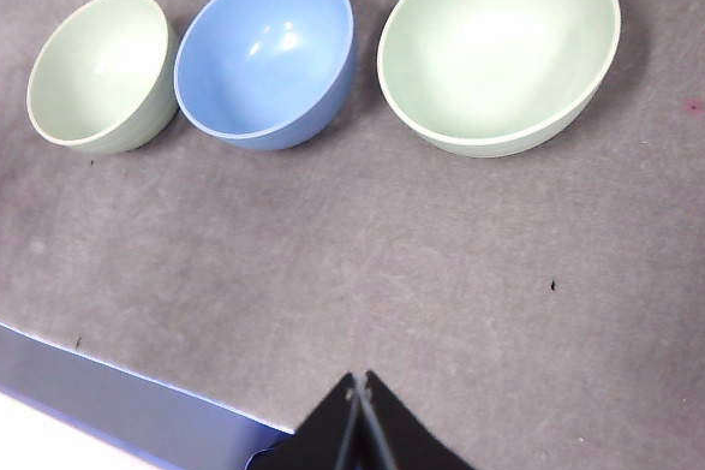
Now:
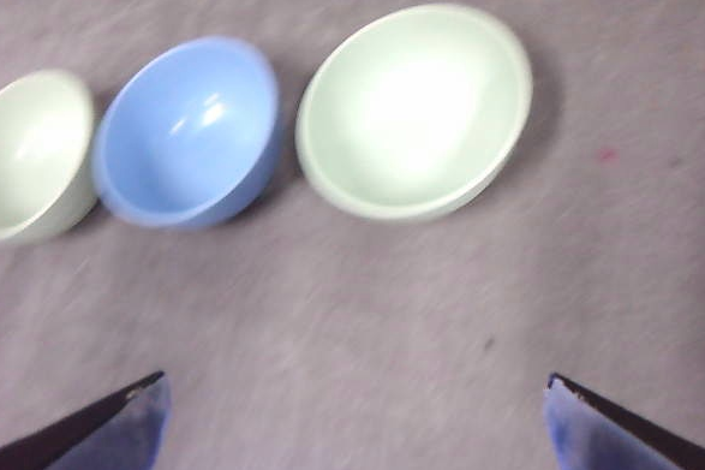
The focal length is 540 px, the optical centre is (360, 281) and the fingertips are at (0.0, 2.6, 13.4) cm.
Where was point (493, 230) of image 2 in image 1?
[567, 173]
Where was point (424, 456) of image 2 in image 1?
[476, 385]
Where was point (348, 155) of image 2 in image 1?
[422, 89]
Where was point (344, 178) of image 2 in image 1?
[415, 110]
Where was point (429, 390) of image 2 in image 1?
[487, 324]
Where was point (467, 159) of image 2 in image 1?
[545, 100]
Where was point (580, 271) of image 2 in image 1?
[657, 220]
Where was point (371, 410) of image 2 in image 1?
[427, 338]
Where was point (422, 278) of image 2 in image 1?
[489, 215]
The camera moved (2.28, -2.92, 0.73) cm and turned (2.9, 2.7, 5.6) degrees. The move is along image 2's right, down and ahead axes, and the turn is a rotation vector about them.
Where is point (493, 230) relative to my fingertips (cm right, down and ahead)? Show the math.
In image 1: (567, 173)
Lens distortion: small
Without the rotation = (567, 173) rotated by (-2.9, -2.7, -5.6) degrees = (527, 185)
Disparity in y = 185 − 230 = -45 px
Pixels from centre = 185 − 281 = -96 px
Depth = (focal length × move down − pixels from centre × move ahead) ÷ disparity = (540 × (-2.92) − (-96) × 0.73) ÷ (-45) = (-1576.8 − (-70.08)) ÷ (-45) = -1506.72 ÷ (-45) = 33.5 cm
Right of the camera = (x − centre x) × depth ÷ focal length = (493 − 360) × 33.5 ÷ 540 = 8.3 cm
Down from the camera = (y − centre y) × depth ÷ focal length = (230 − 281) × 33.5 ÷ 540 = -3.2 cm
From the fingertips = (right, down, depth) − fingertips = (8.3, -3.2, 33.5) − (0.0, 2.6, 13.4) = (8.3, -5.8, 20.1) cm
Between the fingers? no
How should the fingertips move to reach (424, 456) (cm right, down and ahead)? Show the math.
In image 1: (476, 385)
Lens distortion: small
Without the rotation = (476, 385) rotated by (-2.9, -2.7, -5.6) degrees = (462, 402)
Disparity in y = 402 − 456 = -54 px
Pixels from centre = 402 − 281 = 121 px
Depth = (focal length × move down − pixels from centre × move ahead) ÷ disparity = (540 × (-2.92) − 121 × 0.73) ÷ (-54) = (-1576.8 − 88.33) ÷ (-54) = -1665.13 ÷ (-54) = 30.8 cm
Right of the camera = (x − centre x) × depth ÷ focal length = (424 − 360) × 30.8 ÷ 540 = 3.7 cm
Down from the camera = (y − centre y) × depth ÷ focal length = (456 − 281) × 30.8 ÷ 540 = 10.0 cm
From the fingertips = (right, down, depth) − fingertips = (3.7, 10.0, 30.8) − (0.0, 2.6, 13.4) = (3.7, 7.4, 17.4) cm
Between the fingers? no
